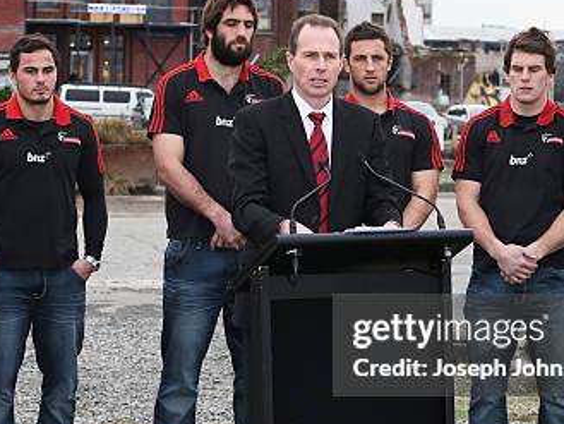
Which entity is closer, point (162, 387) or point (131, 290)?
point (162, 387)

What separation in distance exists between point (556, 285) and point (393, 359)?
246 cm

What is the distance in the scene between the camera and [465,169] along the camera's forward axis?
7.59 metres

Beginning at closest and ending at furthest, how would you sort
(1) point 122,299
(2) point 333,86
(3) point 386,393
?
1. (3) point 386,393
2. (2) point 333,86
3. (1) point 122,299

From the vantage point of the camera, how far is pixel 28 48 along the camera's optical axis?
7.44 metres

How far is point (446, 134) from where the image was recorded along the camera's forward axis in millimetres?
52377

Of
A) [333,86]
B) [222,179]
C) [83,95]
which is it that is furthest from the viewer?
[83,95]

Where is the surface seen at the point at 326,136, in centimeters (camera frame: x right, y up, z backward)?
(17, 28, -618)

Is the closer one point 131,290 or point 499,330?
point 499,330

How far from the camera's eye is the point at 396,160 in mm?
7677

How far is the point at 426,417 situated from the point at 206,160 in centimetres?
245

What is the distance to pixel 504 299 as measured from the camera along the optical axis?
742 cm

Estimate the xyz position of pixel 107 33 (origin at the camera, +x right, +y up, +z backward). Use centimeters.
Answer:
(-807, 823, -7623)

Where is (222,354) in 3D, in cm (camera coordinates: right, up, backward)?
(-46, -108, -1256)

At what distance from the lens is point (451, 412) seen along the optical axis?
5.15m

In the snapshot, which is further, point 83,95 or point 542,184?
point 83,95

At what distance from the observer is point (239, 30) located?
728cm

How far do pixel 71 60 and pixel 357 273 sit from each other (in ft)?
238

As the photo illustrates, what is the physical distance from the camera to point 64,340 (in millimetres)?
7505

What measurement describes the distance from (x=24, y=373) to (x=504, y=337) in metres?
4.89

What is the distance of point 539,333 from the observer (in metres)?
7.43

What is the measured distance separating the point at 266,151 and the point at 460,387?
473cm

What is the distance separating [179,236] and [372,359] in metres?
2.35
